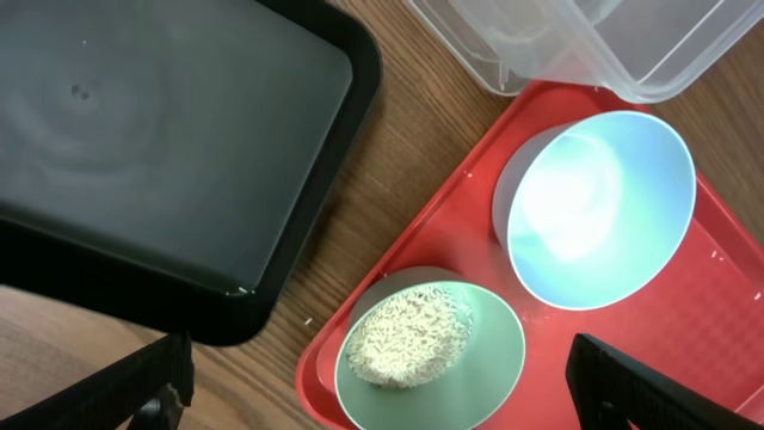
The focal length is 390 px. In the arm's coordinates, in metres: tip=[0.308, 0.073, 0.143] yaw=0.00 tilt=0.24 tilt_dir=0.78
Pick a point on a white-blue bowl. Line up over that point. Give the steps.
White-blue bowl: at (595, 195)
Spot straight below the gripper: (339, 199)
Error right in the image ≈ 0.174 m
Error up in the image ≈ -0.001 m
Image right, in the arm's axes = (cos(yaw), sin(yaw)) = (cos(0.00), sin(0.00)) = (1.000, 0.000)
Image up, in the arm's axes = (-sin(yaw), cos(yaw)) = (0.000, 1.000)
Move = error right × image right + error up × image up = 0.174 × (1.000, 0.000) + (-0.001) × (0.000, 1.000) = (0.174, -0.001) m
Goal = tip + move = (0.308, 0.073) + (0.174, -0.001) = (0.482, 0.072) m
Distance to move = √(0.174² + (-0.001)²) = 0.174 m
Lined up already (within 0.02 m)? 0.174 ≥ 0.02, so no
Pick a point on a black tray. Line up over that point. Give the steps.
Black tray: at (184, 105)
Spot straight below the gripper: (339, 199)
Error right in the image ≈ -0.084 m
Error up in the image ≈ 0.056 m
Image right, in the arm's axes = (cos(yaw), sin(yaw)) = (cos(0.00), sin(0.00)) = (1.000, 0.000)
Image up, in the arm's axes = (-sin(yaw), cos(yaw)) = (0.000, 1.000)
Move = error right × image right + error up × image up = -0.084 × (1.000, 0.000) + 0.056 × (0.000, 1.000) = (-0.084, 0.056) m
Goal = tip + move = (0.308, 0.073) + (-0.084, 0.056) = (0.224, 0.129) m
Distance to move = √((-0.084)² + 0.056²) = 0.101 m
Lined up already (within 0.02 m)? 0.101 ≥ 0.02, so no
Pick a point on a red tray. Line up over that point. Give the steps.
Red tray: at (685, 326)
Spot straight below the gripper: (339, 199)
Error right in the image ≈ 0.287 m
Error up in the image ≈ -0.119 m
Image right, in the arm's axes = (cos(yaw), sin(yaw)) = (cos(0.00), sin(0.00)) = (1.000, 0.000)
Image up, in the arm's axes = (-sin(yaw), cos(yaw)) = (0.000, 1.000)
Move = error right × image right + error up × image up = 0.287 × (1.000, 0.000) + (-0.119) × (0.000, 1.000) = (0.287, -0.119) m
Goal = tip + move = (0.308, 0.073) + (0.287, -0.119) = (0.595, -0.046) m
Distance to move = √(0.287² + (-0.119)²) = 0.311 m
Lined up already (within 0.02 m)? 0.311 ≥ 0.02, so no
